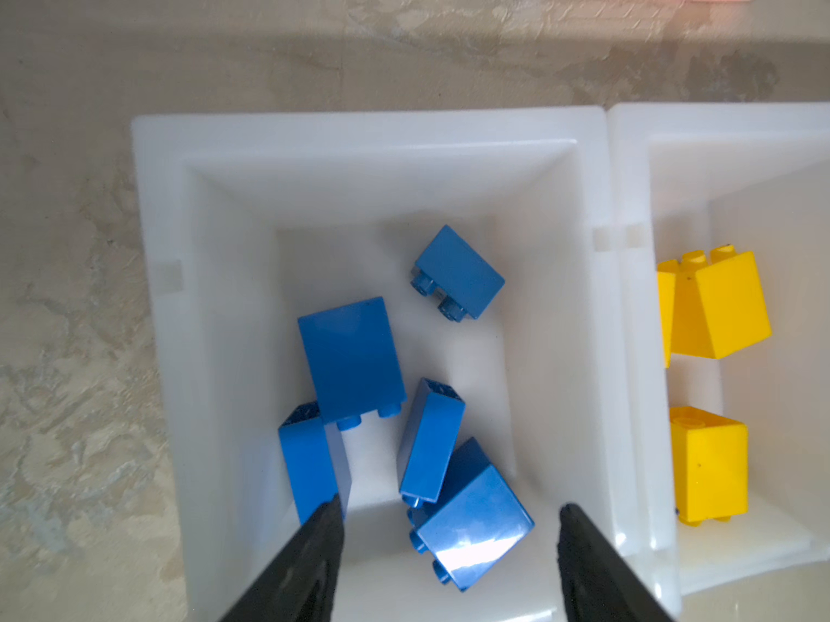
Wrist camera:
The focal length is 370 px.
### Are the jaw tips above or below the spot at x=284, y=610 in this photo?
The jaw tips appear above the spot at x=284, y=610 in the photo.

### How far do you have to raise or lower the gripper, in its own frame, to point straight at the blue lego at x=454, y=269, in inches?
In the gripper's own frame, the vertical correction needed to align with the blue lego at x=454, y=269 is 1.5 inches up.

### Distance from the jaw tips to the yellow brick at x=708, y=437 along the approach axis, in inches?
Looks like 2.4 inches.

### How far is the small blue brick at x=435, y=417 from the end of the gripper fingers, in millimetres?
Around 51 millimetres, I'd say.

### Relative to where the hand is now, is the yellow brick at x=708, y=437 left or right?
Confirmed: right.

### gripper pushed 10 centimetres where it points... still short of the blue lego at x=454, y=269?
No

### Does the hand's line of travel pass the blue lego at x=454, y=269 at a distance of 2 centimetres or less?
No

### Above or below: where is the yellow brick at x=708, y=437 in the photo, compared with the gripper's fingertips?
The yellow brick at x=708, y=437 appears above the gripper's fingertips in the photo.

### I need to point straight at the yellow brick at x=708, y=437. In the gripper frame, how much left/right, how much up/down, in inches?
It's 4.5 inches to the right and 1.2 inches down.

